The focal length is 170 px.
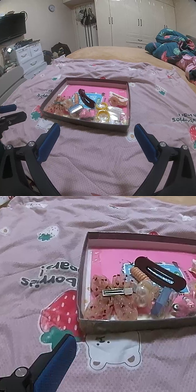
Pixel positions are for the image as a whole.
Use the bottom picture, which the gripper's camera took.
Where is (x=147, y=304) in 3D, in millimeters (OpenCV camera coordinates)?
(77, 17, 260)

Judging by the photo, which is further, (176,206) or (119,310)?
(176,206)

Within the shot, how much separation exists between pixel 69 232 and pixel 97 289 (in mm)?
203

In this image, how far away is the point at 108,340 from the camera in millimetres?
240

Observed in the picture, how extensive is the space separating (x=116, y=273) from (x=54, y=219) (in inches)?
11.34

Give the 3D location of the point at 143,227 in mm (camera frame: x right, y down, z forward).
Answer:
(121, -189, 456)

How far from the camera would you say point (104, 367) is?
8.34 inches

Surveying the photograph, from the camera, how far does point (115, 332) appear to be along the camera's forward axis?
24.8 centimetres

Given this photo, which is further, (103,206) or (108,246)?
(103,206)

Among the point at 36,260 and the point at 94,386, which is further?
the point at 36,260

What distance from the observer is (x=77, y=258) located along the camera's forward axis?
0.359 metres

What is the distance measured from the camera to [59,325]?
0.857 ft

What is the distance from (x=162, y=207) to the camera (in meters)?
0.599

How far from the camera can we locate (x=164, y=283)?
1.020 feet

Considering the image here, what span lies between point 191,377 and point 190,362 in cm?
2.4

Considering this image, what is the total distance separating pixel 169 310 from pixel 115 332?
0.319 feet

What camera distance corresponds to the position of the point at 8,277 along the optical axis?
325 mm
